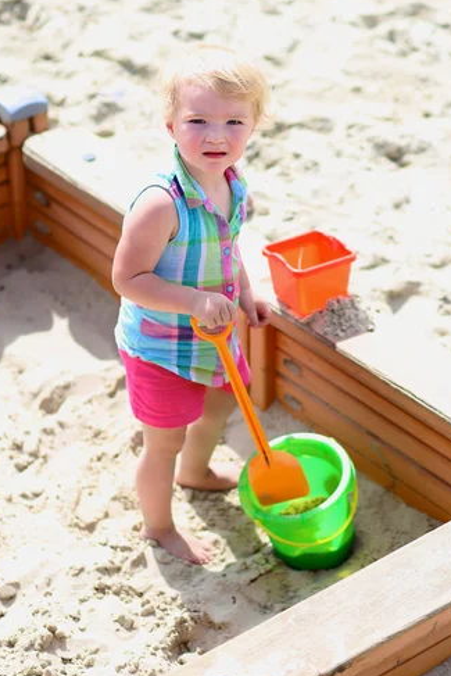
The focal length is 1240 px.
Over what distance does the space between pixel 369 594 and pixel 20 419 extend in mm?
1107

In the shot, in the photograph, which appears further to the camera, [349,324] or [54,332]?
[54,332]

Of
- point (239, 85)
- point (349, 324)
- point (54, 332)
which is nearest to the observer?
point (239, 85)

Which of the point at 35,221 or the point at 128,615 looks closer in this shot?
the point at 128,615

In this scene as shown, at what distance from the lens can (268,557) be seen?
2.43 m

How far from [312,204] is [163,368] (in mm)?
942

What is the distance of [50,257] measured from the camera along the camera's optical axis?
319 centimetres

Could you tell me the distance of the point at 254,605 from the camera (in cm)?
230

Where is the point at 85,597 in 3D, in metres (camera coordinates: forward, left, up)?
(2.27, 0.26, -0.47)

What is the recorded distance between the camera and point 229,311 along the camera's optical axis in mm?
2050

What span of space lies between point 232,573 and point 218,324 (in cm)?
58

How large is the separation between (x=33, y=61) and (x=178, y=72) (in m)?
1.71

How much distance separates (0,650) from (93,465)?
1.84ft

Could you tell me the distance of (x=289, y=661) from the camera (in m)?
1.73

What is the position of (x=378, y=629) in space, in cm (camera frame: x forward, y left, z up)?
(179, -22, -42)

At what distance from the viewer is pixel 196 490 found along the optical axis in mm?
2596

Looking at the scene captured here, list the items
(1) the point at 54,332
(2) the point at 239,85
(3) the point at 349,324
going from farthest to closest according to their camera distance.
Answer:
(1) the point at 54,332, (3) the point at 349,324, (2) the point at 239,85

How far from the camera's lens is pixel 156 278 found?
6.88ft

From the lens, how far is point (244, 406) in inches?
87.9

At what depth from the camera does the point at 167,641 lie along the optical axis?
2.20 metres

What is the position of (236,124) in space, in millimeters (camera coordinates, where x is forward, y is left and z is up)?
(2069, -19, 359)

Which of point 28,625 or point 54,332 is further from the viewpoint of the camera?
point 54,332

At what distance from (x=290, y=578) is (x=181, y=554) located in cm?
22
